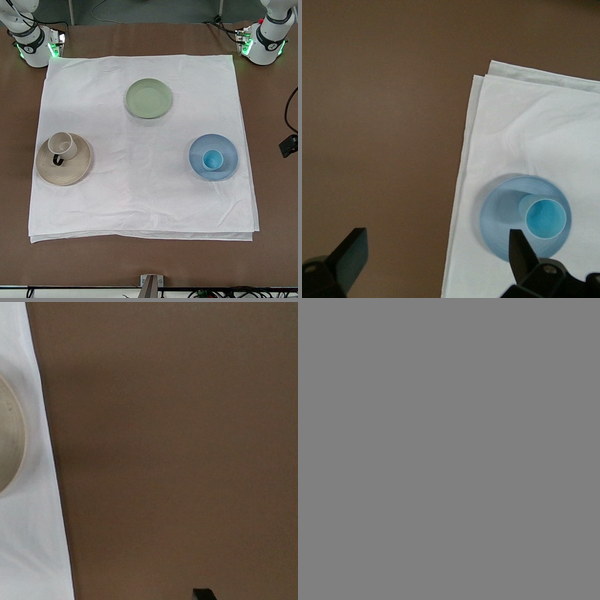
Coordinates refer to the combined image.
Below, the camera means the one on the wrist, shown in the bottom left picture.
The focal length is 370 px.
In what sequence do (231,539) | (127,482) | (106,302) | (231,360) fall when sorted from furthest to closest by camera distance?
(231,539) → (127,482) → (231,360) → (106,302)

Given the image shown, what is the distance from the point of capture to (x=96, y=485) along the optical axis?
1.723ft

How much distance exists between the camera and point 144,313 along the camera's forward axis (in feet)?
1.501

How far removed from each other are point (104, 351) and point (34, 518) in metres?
0.262

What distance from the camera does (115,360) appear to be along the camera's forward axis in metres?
0.472

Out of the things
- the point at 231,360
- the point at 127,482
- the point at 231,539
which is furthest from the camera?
the point at 231,539

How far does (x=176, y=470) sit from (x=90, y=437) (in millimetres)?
129

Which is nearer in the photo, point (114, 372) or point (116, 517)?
point (114, 372)

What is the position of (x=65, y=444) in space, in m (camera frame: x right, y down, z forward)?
(-0.116, -0.009, 0.503)

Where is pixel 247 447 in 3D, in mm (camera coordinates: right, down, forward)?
(133, -4, 521)

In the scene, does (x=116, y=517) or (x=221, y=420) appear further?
(x=116, y=517)

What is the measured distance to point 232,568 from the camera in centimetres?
58.3

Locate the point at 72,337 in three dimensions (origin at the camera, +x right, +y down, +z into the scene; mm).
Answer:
(-97, -142, 460)

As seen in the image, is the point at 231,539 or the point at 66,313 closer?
the point at 66,313

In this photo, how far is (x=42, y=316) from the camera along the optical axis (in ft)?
1.474

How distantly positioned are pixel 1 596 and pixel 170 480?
339mm

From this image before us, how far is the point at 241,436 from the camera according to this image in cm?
51.5

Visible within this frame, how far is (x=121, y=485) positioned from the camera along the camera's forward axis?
0.527m

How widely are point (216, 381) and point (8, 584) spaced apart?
1.452 ft

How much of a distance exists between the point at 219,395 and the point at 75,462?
0.697 ft

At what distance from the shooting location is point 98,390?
0.483 meters

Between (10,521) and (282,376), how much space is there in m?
0.428

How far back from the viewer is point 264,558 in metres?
0.581
